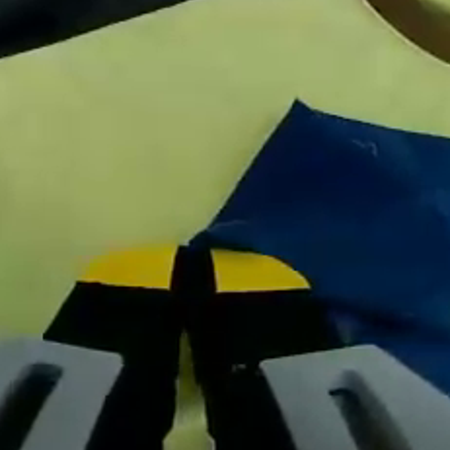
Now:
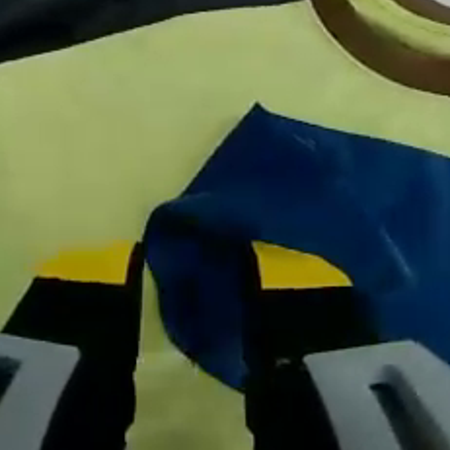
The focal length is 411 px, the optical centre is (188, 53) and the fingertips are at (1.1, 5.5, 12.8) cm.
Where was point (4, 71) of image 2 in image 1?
out of view
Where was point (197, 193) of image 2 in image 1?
[242, 214]
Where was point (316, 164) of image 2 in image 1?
[378, 170]
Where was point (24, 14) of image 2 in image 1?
[14, 3]
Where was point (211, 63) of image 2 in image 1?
[238, 50]
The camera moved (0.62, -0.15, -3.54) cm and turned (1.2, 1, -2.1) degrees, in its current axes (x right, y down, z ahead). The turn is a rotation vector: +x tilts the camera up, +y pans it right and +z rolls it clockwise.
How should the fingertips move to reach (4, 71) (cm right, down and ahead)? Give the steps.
Same point in image 1: out of view, so can't triangulate
Depth by eye ~ 21.7 cm
Right of the camera ~ -10.4 cm
Down from the camera ~ 1.0 cm
From the fingertips = (right, down, depth) - fingertips = (-10.4, 1.0, 21.7) - (1.1, 5.5, 12.8) = (-11.5, -4.5, 8.9) cm
Would closing now pinch that exact spot? no
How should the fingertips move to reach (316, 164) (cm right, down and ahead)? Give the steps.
Same point in image 1: (378, 170)
Lens distortion: too large to triangulate
Depth by eye ~ 14.8 cm
Right of the camera ~ 4.9 cm
Down from the camera ~ 4.3 cm
From the fingertips = (right, down, depth) - fingertips = (4.9, 4.3, 14.8) - (1.1, 5.5, 12.8) = (3.8, -1.2, 2.0) cm
Would closing now pinch that exact spot? no
